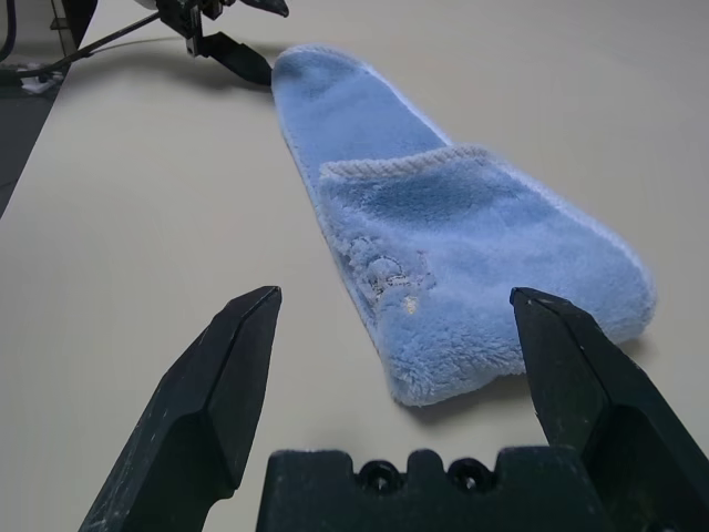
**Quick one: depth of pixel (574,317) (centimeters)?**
roughly 9.7 cm

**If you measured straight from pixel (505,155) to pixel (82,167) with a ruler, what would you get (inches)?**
roughly 11.3 in

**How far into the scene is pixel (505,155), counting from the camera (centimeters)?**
roughly 31.8 cm

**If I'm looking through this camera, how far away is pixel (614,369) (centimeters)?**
roughly 8.2 cm

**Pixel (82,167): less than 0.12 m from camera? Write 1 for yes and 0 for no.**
0

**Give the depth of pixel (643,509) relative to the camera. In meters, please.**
roughly 0.071 m

